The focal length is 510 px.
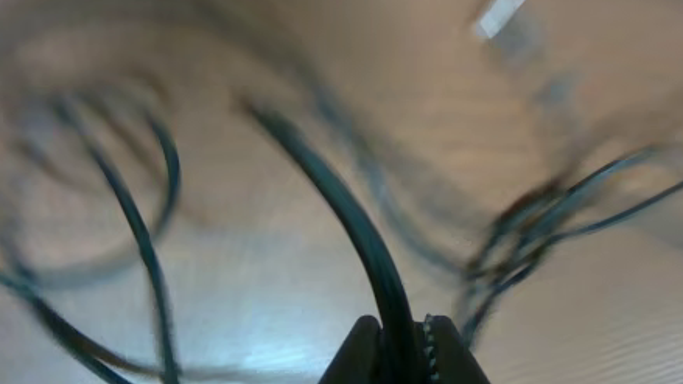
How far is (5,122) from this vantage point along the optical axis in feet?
0.684

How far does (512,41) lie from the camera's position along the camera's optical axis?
25.8 cm

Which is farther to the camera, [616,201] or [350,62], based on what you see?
[616,201]

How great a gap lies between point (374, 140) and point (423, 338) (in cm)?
16.4

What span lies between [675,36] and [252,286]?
11.25 inches

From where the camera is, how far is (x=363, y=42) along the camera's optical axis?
240mm

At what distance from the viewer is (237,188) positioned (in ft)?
0.750

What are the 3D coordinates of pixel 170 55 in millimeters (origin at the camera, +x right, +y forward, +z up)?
(-71, 221, 58)

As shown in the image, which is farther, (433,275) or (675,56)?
(675,56)

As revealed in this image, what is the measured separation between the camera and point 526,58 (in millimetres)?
260

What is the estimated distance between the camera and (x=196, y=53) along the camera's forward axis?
0.223 meters

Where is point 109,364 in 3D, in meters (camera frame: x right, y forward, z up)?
(-0.092, 0.219, -0.069)

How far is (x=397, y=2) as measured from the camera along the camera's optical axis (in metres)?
0.243

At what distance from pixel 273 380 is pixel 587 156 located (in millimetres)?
201

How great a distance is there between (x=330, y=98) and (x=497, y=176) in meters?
0.096

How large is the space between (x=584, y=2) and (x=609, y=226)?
129 millimetres

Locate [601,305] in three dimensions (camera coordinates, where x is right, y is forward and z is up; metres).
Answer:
(0.148, 0.275, -0.065)

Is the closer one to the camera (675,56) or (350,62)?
(350,62)

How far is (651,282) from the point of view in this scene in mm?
283

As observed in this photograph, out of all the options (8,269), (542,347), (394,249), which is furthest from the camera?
(542,347)

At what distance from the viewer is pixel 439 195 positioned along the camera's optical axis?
0.250 metres

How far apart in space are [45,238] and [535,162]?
0.747 feet

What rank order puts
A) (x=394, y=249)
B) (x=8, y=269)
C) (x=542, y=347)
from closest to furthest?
(x=8, y=269)
(x=394, y=249)
(x=542, y=347)
